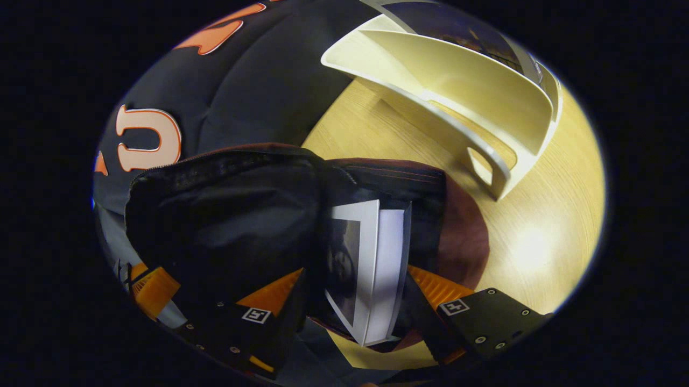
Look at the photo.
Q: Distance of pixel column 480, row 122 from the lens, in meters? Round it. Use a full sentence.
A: From the viewpoint of this photo, pixel column 480, row 122 is 0.16 meters away.
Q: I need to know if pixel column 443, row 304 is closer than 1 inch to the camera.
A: no
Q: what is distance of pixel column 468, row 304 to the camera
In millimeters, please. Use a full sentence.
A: Looking through the camera, pixel column 468, row 304 is about 57 millimeters away.
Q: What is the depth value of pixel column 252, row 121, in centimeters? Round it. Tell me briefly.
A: Pixel column 252, row 121 is at a depth of 35 centimeters.
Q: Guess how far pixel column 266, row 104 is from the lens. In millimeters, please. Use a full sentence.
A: The camera is separated from pixel column 266, row 104 by 326 millimeters.
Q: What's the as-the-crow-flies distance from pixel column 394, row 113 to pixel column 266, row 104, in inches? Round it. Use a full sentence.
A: A straight line from pixel column 394, row 113 to pixel column 266, row 104 would be 12 inches long.
